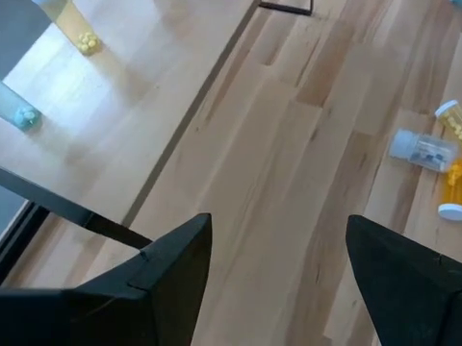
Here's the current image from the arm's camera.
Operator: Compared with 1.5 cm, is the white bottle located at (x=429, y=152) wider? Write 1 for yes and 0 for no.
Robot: 1
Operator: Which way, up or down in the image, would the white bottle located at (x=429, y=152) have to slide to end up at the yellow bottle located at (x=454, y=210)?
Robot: down
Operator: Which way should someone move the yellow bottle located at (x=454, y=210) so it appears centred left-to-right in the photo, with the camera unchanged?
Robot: left
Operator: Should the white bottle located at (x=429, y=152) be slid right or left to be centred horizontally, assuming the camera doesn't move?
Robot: left
